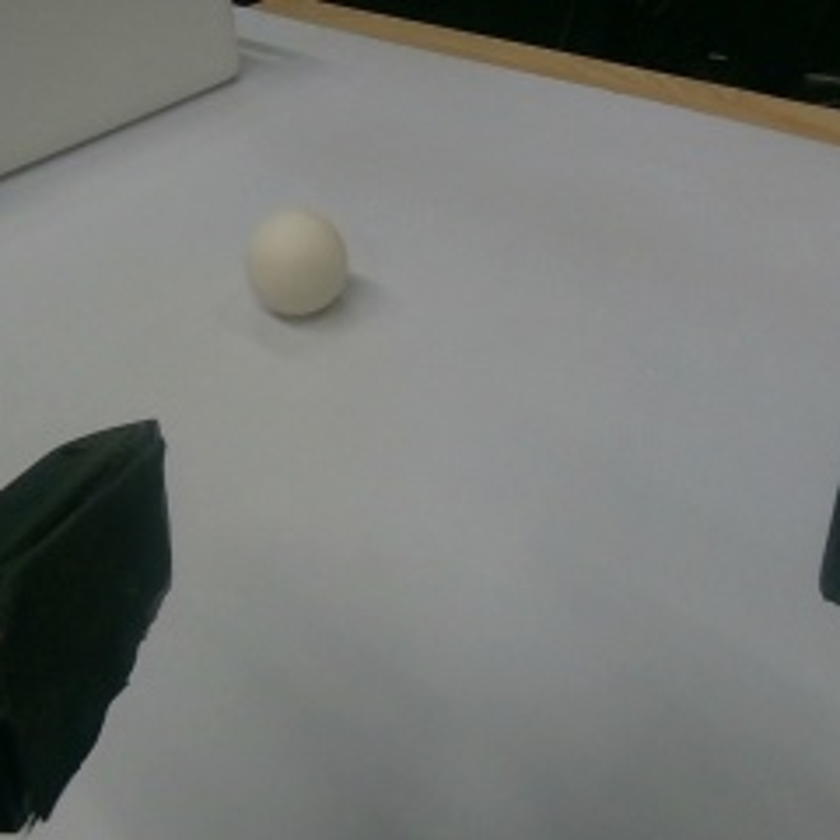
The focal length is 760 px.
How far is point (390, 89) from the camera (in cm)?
47.6
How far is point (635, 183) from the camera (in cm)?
37.4
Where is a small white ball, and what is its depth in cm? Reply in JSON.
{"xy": [299, 253], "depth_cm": 28.1}
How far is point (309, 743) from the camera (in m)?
0.183
